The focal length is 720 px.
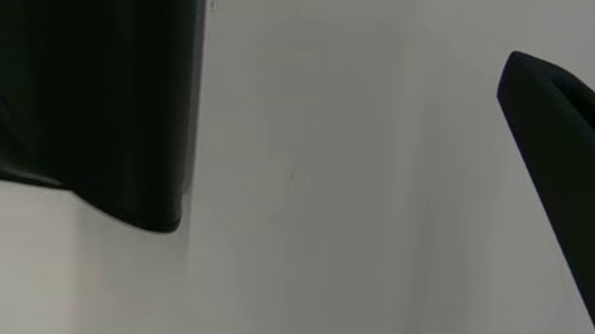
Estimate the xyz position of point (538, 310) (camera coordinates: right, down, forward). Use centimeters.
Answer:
(8.1, 4.8, 26.6)

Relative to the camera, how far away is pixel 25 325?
0.241 m

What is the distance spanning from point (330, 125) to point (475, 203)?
0.056 m

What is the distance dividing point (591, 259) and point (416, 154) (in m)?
0.142

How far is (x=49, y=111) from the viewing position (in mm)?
192

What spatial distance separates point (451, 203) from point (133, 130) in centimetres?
11.5

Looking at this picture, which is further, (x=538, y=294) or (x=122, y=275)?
(x=538, y=294)

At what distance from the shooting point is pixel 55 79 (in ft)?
0.621

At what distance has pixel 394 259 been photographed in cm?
25.4

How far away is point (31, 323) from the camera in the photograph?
0.793 feet

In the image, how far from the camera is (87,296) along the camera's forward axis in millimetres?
242

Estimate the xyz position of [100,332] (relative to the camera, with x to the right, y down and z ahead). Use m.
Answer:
(-0.068, 0.057, 0.246)

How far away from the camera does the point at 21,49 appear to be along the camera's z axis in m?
0.188

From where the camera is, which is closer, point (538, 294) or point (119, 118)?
point (119, 118)

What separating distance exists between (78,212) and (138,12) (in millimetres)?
84

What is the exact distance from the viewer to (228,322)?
9.90 inches

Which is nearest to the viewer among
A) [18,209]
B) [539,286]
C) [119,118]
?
[119,118]

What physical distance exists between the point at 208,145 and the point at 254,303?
5.8cm

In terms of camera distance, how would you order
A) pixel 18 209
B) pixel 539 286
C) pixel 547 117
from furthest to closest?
1. pixel 539 286
2. pixel 18 209
3. pixel 547 117

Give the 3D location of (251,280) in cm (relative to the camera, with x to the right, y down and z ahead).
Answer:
(-1.7, 3.8, 24.9)

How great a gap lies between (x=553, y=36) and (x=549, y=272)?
0.080 metres

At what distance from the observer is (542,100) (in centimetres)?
11.4
